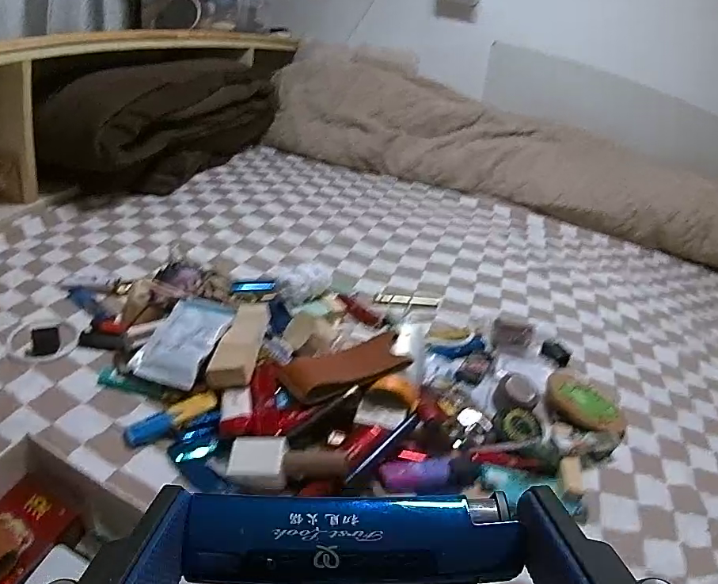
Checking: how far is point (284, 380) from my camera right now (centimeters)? Approximately 39.6 centimeters
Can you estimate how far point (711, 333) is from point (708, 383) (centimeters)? Approximately 20.3 centimeters
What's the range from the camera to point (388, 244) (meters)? Approximately 0.809 meters
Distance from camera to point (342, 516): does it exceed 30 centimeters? Nope
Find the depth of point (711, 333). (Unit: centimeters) Approximately 68.7 centimeters
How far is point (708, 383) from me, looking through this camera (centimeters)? Approximately 54.1 centimeters
